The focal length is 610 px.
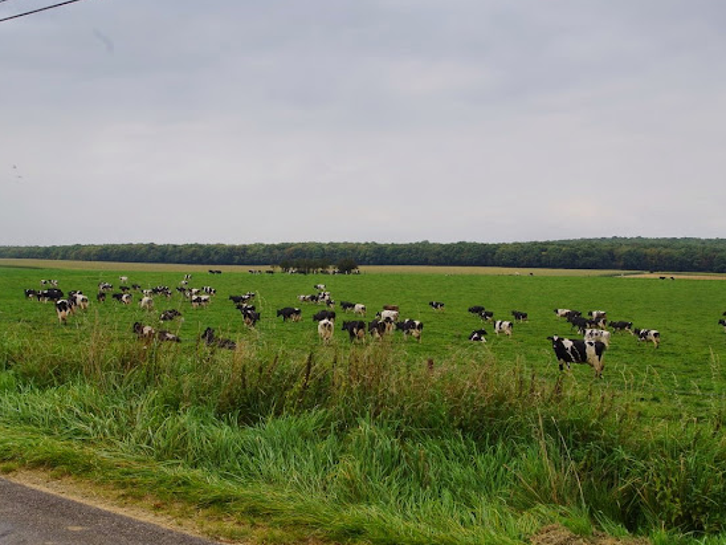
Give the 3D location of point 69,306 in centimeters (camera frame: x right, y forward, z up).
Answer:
(-1487, 3125, -176)

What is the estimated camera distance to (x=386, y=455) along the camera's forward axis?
21.7 feet

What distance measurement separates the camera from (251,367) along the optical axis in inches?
335

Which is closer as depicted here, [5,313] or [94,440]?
[94,440]

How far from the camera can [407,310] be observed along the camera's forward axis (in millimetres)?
43225

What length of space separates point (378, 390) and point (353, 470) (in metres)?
1.89

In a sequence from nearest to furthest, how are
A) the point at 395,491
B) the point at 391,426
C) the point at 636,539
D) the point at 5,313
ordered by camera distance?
the point at 636,539
the point at 395,491
the point at 391,426
the point at 5,313

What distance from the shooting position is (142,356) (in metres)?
9.65

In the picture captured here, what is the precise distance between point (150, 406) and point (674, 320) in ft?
136

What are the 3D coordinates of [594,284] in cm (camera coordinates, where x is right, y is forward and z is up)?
(2954, 7817, -156)

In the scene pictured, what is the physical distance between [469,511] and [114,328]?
8.33 m

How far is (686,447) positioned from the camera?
20.4 ft

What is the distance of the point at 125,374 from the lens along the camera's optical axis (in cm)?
914

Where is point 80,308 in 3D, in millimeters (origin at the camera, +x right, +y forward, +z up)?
(-16152, 35215, -2063)

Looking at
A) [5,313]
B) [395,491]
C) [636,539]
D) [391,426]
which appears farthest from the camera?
[5,313]

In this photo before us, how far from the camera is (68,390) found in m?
9.03

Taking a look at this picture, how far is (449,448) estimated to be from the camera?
6691mm

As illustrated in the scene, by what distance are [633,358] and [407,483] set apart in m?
21.3

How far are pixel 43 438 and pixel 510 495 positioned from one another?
211 inches

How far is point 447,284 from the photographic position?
75836mm

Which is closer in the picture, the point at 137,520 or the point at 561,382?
the point at 137,520

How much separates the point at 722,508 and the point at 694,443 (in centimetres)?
74

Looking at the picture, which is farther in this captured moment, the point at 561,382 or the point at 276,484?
the point at 561,382
